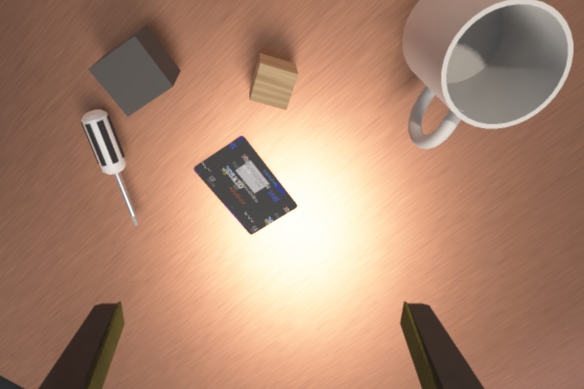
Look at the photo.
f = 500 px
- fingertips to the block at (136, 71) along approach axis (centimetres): 24
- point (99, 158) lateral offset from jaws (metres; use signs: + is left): +0.13
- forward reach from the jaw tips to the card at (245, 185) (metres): 0.28
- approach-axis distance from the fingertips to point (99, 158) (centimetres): 26
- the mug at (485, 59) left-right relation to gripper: right
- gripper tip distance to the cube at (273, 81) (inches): 10
